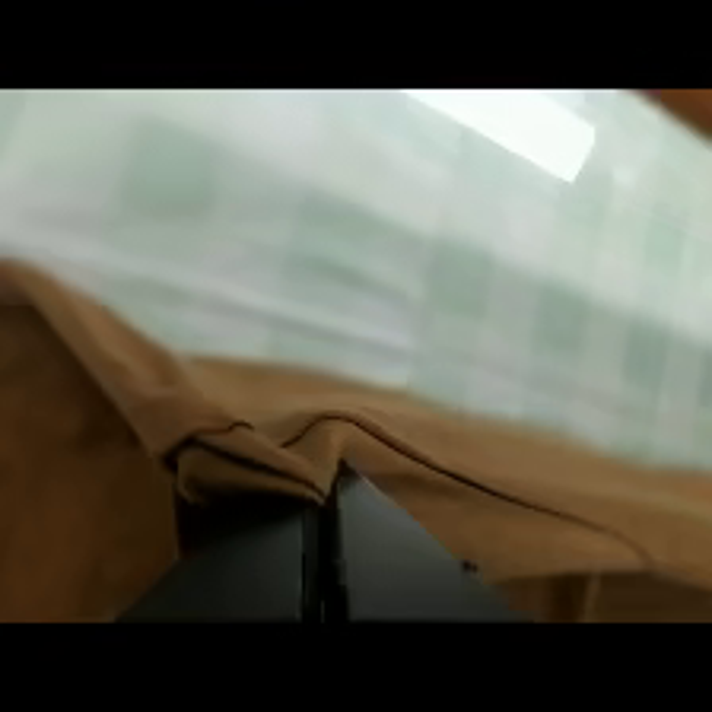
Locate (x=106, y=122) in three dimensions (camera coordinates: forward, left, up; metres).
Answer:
(0.285, 0.084, 0.092)

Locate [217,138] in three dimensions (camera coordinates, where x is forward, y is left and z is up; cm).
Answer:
(30.8, 4.6, 9.3)

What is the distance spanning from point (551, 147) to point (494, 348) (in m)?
0.116

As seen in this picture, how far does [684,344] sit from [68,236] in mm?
369

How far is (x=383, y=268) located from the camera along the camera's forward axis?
0.351 metres

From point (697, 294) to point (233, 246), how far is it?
0.315 metres

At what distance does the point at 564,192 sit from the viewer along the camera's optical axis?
413mm

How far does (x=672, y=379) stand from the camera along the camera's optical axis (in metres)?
0.464

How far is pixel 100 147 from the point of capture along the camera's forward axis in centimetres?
28.4

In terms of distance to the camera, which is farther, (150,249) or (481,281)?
(481,281)

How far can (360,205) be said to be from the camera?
34.4 cm

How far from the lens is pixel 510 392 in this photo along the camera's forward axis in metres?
0.391

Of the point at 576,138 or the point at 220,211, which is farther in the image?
the point at 576,138

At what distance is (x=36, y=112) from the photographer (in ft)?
0.894

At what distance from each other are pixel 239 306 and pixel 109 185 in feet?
0.223

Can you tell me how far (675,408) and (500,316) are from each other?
0.154 meters

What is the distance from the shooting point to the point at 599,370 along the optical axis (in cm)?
42.9

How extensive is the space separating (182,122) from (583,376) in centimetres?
25.2

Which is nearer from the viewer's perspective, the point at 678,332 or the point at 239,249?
the point at 239,249

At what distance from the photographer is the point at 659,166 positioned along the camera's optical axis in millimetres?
455

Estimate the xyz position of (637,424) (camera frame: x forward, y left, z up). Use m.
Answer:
(0.444, -0.178, -0.033)
